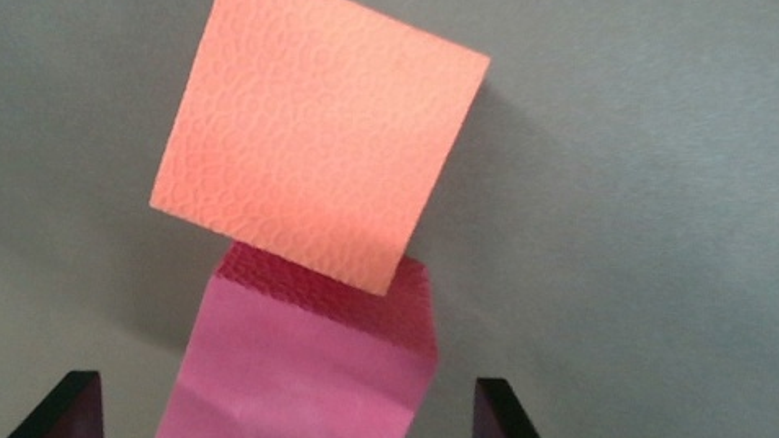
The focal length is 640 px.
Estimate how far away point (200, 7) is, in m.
0.196
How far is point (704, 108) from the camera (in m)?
0.191
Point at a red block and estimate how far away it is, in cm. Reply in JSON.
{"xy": [299, 419], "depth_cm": 16.0}
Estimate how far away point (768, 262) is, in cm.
20.0
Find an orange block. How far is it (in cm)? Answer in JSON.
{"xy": [316, 147], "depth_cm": 14.0}
